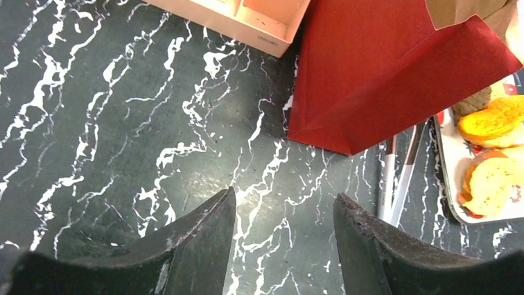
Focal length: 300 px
Moving straight along its axis, the tool tip reaches the level of the bag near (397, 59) after 0.139 m.
Horizontally, the bag is offset from the gripper to the right.
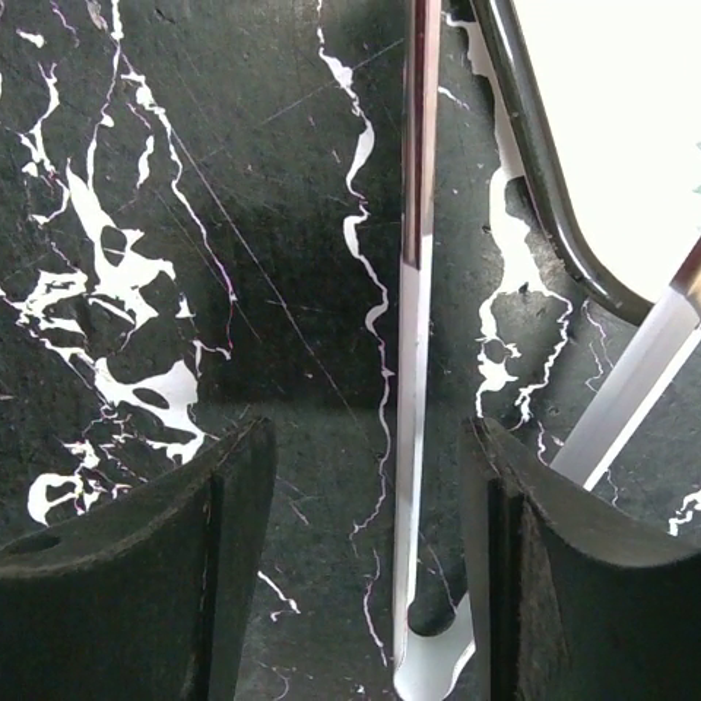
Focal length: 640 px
Moving straight along its axis, the tool tip reaches the level of the strawberry-printed plate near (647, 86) after 0.048 m.
Horizontally, the strawberry-printed plate is offset from the gripper to the right.
